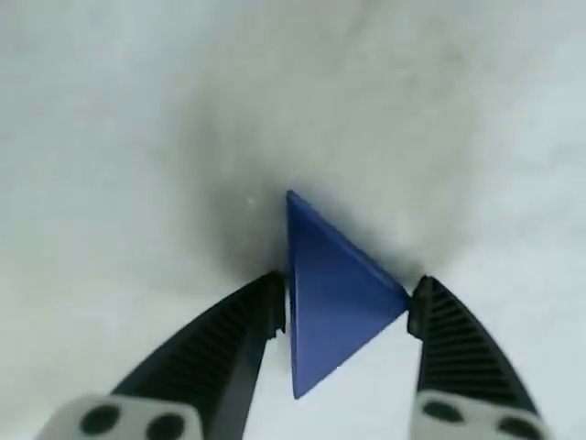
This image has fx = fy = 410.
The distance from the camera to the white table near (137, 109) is 92 mm.
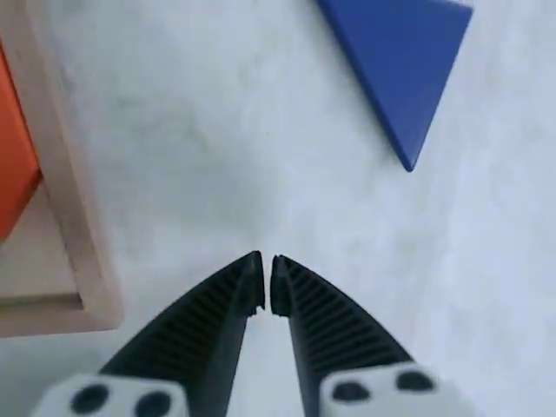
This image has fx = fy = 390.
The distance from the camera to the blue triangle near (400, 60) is 110 mm.
